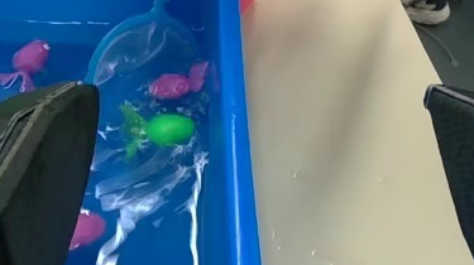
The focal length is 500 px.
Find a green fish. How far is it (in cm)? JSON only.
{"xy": [162, 129], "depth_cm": 23.2}
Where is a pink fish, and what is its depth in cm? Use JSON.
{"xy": [176, 83], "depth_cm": 24.7}
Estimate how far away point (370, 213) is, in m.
0.244
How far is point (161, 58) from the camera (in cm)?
25.1
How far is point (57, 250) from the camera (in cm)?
7.6
